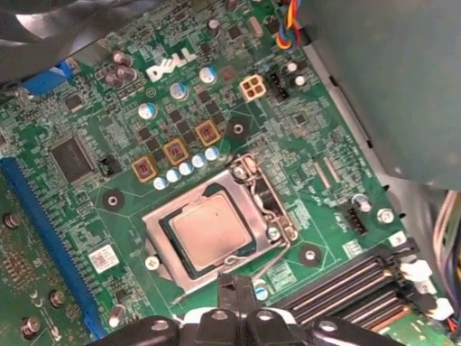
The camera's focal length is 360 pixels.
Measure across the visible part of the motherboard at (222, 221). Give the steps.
True span ≈ 17.7 cm
Endpoints: (8, 336), (359, 148)
Span in pixels = √((359 − 8)² + (336 − 148)²) = 398 px
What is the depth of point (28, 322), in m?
0.141
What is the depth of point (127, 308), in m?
0.189
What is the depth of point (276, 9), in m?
0.186
